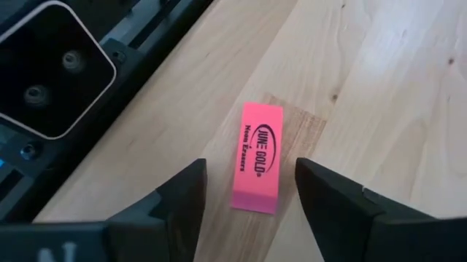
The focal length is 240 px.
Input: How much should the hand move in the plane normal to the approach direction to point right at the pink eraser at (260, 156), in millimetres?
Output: Just 2 mm to the right and 7 mm up.
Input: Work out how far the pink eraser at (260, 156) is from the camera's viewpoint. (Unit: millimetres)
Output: That's 108 mm.
